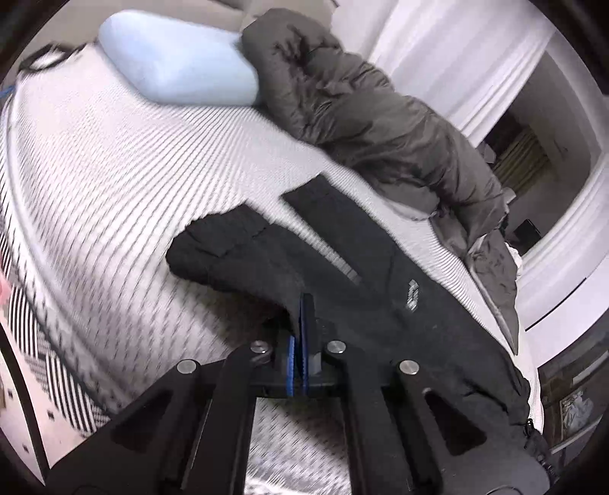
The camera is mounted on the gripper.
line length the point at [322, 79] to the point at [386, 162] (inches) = 11.4
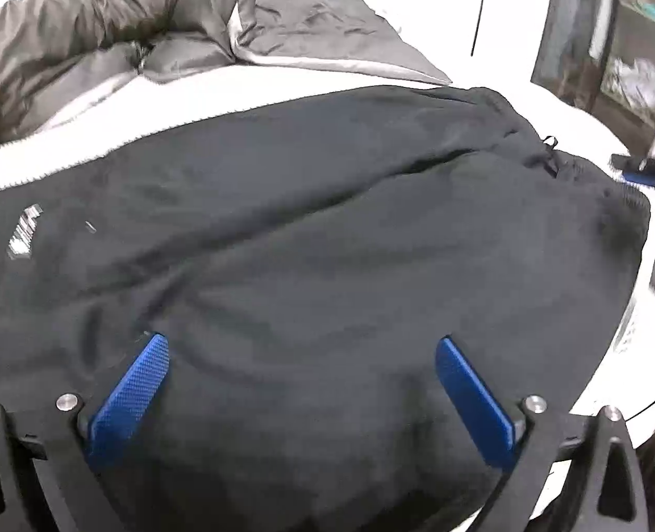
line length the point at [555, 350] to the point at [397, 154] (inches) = 9.2
